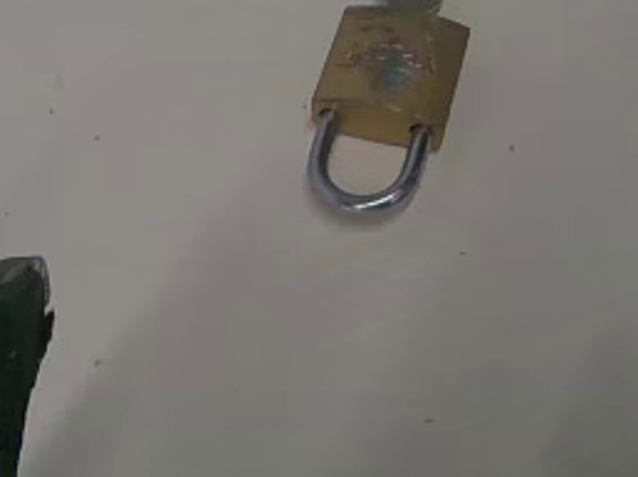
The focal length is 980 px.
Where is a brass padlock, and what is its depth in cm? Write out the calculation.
Pixel: (391, 70)
Edges: (322, 72), (449, 105)
Span in pixels = √((449 - 322)² + (105 - 72)²) = 131 px
Actual span ≈ 2.1 cm
Distance = focal length · actual span / span in pixels = 980 · 2.1 / 131 = 15.7 cm
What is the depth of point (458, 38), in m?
0.165
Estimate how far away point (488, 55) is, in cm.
16.2
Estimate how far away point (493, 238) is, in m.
0.146
